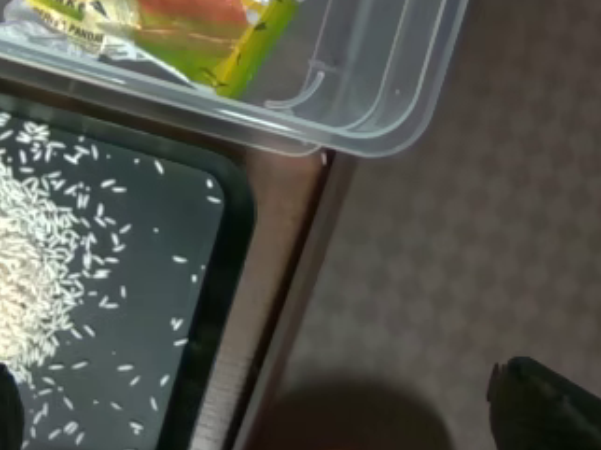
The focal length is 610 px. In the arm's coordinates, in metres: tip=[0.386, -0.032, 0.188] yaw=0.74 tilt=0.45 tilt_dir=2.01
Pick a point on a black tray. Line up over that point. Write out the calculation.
Black tray: at (195, 226)
Where the gripper would land: (190, 238)
Gap right in the picture ≈ 0.002 m
Gap up in the picture ≈ 0.006 m
Picture right, in the arm's axes = (cos(yaw), sin(yaw)) = (cos(0.74), sin(0.74)) = (0.738, 0.674)
Picture up, in the arm's axes = (-sin(yaw), cos(yaw)) = (-0.674, 0.738)
Move = gap right × picture right + gap up × picture up = 0.002 × (0.738, 0.674) + 0.006 × (-0.674, 0.738) = (-0.003, 0.006) m
New position = tip + move = (0.386, -0.032) + (-0.003, 0.006) = (0.383, -0.026) m
Length of the move = √((-0.003)² + 0.006²) = 0.007 m
Lined up to begin with (within 0.02 m)? 0.007 < 0.02, so yes
